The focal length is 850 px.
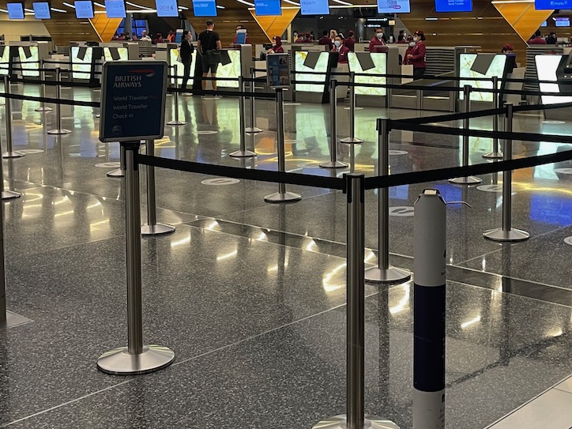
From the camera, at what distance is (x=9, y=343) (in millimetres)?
5079

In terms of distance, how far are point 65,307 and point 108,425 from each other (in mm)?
1836

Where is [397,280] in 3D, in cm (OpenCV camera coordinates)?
(79, 46, 599)

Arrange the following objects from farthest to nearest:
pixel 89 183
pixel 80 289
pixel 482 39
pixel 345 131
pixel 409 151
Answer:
pixel 482 39
pixel 345 131
pixel 409 151
pixel 89 183
pixel 80 289

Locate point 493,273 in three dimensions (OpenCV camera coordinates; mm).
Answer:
(1532, 438, 6204)

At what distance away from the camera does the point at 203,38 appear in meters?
25.8

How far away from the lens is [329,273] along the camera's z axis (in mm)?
6286

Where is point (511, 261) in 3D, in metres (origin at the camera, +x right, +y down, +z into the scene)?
(1.76, 0.37, 6.52)

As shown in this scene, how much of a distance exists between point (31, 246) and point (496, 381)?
4.42 m

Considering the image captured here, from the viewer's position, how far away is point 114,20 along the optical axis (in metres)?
47.1

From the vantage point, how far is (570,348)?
4719 millimetres

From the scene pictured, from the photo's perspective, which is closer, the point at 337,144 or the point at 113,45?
the point at 337,144

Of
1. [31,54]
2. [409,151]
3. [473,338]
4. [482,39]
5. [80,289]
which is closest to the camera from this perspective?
[473,338]

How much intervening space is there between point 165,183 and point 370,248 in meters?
3.94

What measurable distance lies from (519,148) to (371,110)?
28.9 feet

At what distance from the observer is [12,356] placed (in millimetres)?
4870

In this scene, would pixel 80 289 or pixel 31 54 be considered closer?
pixel 80 289

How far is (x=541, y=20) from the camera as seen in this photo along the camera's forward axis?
2734 cm

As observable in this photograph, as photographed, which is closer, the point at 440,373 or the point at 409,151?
the point at 440,373

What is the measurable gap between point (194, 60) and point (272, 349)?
22.6 m

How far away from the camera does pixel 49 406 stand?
4.21 meters

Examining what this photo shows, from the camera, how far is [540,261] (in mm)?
6493

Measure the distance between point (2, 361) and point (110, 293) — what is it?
4.02 ft
